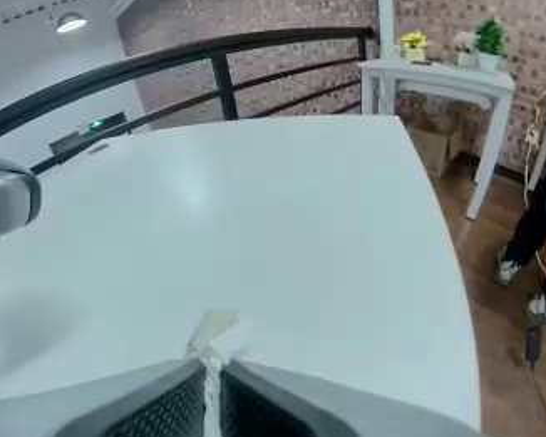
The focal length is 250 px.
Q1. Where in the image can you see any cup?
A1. No cup in view.

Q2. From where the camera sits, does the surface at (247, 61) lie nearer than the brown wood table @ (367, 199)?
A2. No brown wood table visible.

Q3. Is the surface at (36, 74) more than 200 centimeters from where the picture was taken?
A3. Yep.

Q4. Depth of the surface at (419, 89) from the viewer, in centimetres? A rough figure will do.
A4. 126

